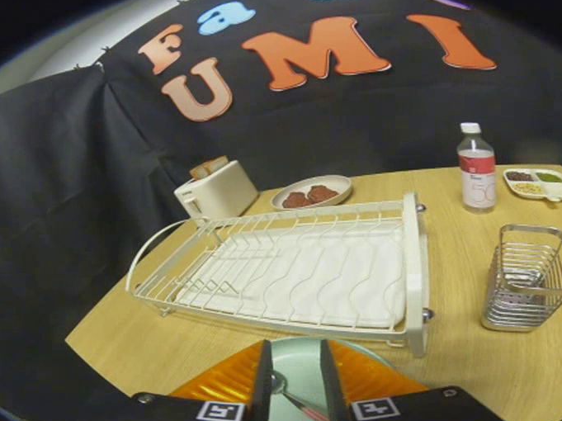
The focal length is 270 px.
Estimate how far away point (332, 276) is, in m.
0.370
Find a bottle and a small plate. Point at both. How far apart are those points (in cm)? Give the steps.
Bottle: at (476, 153), depth ≈ 30.3 cm
Small plate: at (332, 182), depth ≈ 64.9 cm
Gap across the image ≈ 16.8 cm
Depth gap = 64.9 − 30.3 = 34.6 cm
Straight-line distance = √(gap across the image² + depth gap²) = √(16.8² + 34.6²) = 38.5 cm
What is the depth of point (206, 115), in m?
0.795
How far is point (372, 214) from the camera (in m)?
0.468
